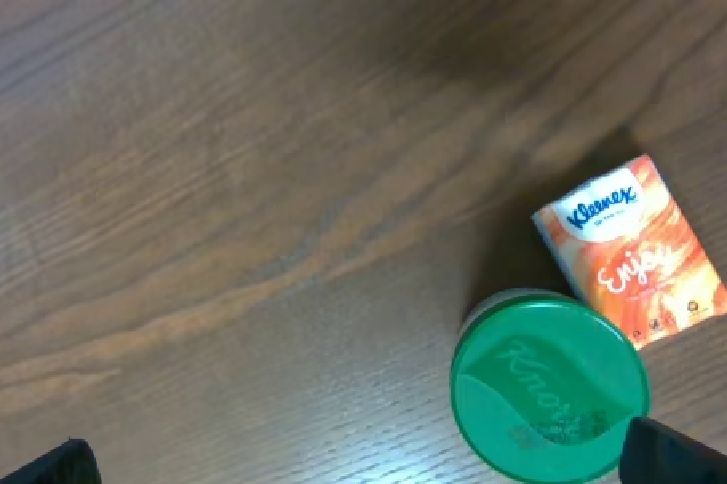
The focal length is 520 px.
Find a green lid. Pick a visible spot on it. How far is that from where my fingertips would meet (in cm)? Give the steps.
Where the fingertips would meet: at (345, 475), depth: about 9.5 cm
Green lid: at (548, 374), depth: about 17.2 cm
Ahead = object depth - fingertip depth = 17.2 - 9.5 = 7.7 cm
Right of the fingertips: about 6.7 cm
Down from the fingertips: about -0.5 cm
Total distance = sqrt(ahead^2 + right^2 + down^2) = sqrt(7.7^2 + 6.7^2 + (-0.5)^2) = 10.2 cm
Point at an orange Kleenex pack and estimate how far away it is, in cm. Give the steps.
Pixel: (615, 230)
Opposite edges: (588, 183), (676, 333)
Span in the image = sqrt((676 - 588)^2 + (333 - 183)^2) = 174 px
Actual span: about 7.2 cm
Distance = focal length * actual span / span in the image = 520 * 7.2 / 174 = 21.5 cm
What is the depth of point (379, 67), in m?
0.27
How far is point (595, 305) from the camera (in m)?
0.22
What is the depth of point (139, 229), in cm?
30.8
